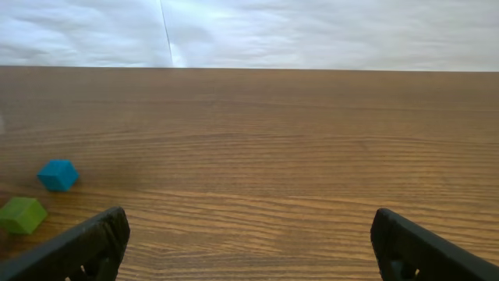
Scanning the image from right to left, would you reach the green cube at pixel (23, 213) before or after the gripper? After.
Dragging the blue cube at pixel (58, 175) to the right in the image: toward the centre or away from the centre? Toward the centre.
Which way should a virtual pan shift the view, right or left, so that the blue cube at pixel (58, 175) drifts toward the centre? Left.
